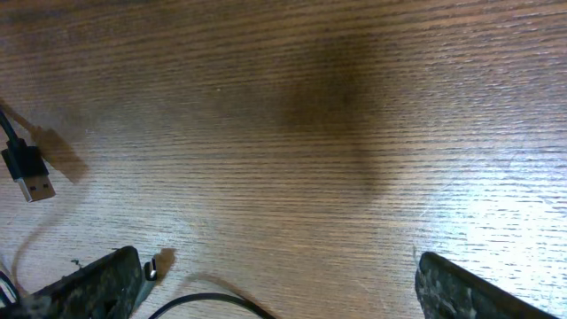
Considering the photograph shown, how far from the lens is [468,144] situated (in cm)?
10.6

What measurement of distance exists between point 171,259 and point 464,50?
0.168 meters

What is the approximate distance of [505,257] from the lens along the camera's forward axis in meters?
0.116

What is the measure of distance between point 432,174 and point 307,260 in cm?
6.9

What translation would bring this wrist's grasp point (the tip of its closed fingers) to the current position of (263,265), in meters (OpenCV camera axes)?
(-0.009, 0.020, 0.053)

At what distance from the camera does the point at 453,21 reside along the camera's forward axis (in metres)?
0.095

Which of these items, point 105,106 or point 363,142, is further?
point 105,106

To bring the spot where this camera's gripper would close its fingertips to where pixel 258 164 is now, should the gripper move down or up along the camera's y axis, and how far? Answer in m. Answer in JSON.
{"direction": "up", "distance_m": 0.032}

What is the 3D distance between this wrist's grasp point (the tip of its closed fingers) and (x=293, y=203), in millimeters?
40

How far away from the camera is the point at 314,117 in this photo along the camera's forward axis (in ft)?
0.382

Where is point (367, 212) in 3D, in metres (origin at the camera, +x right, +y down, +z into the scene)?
(0.037, 0.023, 0.124)

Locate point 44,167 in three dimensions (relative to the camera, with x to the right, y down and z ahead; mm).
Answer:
(-131, 5, 157)

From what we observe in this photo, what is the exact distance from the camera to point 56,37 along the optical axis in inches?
5.25

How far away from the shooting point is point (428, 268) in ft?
0.288

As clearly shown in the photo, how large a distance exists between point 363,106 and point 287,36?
39 mm

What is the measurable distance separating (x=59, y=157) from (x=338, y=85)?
0.506 feet

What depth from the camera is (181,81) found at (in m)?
0.125

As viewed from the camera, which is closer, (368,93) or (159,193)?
(368,93)

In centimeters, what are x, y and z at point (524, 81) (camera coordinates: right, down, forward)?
(8.2, -2.6, 9.5)

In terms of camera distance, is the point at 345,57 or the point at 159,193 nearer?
the point at 345,57

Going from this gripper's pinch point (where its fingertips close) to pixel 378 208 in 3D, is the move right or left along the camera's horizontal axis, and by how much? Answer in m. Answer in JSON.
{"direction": "right", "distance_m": 0.042}

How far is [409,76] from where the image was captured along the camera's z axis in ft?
0.339

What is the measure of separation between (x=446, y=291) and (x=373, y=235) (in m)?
0.049

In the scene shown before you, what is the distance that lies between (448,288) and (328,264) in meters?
0.066

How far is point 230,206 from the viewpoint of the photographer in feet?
0.460
